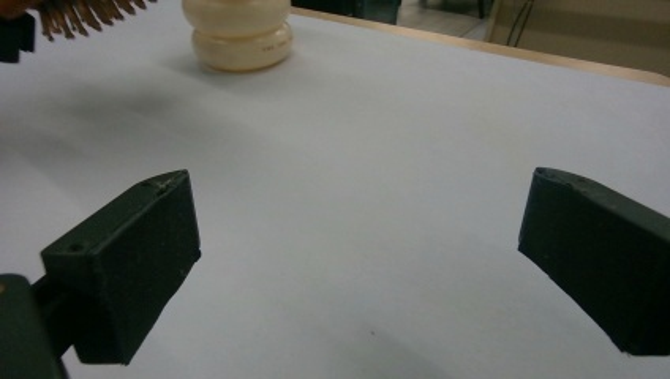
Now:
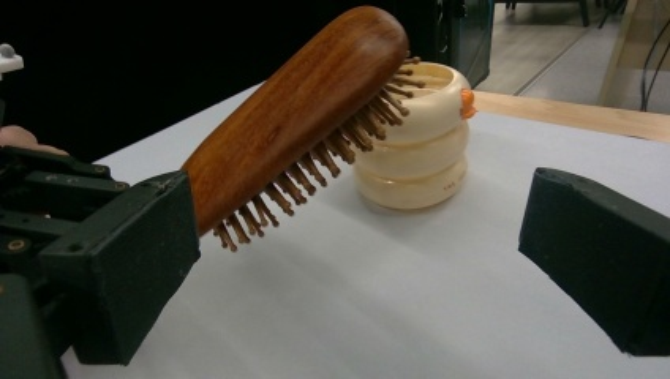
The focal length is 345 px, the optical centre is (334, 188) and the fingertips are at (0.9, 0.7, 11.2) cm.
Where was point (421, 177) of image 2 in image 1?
[243, 36]
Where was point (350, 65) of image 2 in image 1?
out of view
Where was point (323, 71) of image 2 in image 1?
out of view
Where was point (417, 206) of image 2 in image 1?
[243, 66]
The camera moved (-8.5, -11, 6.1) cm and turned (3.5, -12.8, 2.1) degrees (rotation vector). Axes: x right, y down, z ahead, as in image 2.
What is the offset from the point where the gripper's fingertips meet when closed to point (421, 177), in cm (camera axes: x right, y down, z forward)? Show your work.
Match in image 1: (243, 36)
Lens distortion: small
Without the rotation = (243, 36) rotated by (-3.5, 12.8, -2.1) degrees = (319, 67)
Parallax in y = 67 - 177 = -110 px
Pixels from centre = 67 - 188 = -121 px
Depth = (focal length * move down - pixels from centre * move ahead) / parallax = (345 * (-11) - (-121) * 6.1) / (-110) = (-3795 - (-738.1)) / (-110) = -3056.9 / (-110) = 27.8 cm
Right of the camera = (x - centre x) * depth / focal length = (421 - 334) * 27.8 / 345 = 7.0 cm
Down from the camera = (y - centre y) * depth / focal length = (177 - 188) * 27.8 / 345 = -0.9 cm
From the fingertips = (right, down, depth) - fingertips = (7.0, -0.9, 27.8) - (0.9, 0.7, 11.2) = (6.1, -1.6, 16.6) cm
Between the fingers? no
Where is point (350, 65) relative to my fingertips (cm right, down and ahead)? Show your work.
Match in image 1: out of view, so can't triangulate
Depth by eye ~ 11.6 cm
Right of the camera = (x - centre x) * depth / focal length = (350 - 334) * 11.6 / 345 = 0.5 cm
Down from the camera = (y - centre y) * depth / focal length = (65 - 188) * 11.6 / 345 = -4.1 cm
From the fingertips = (right, down, depth) - fingertips = (0.5, -4.1, 11.6) - (0.9, 0.7, 11.2) = (-0.4, -4.8, 0.4) cm
Between the fingers? no
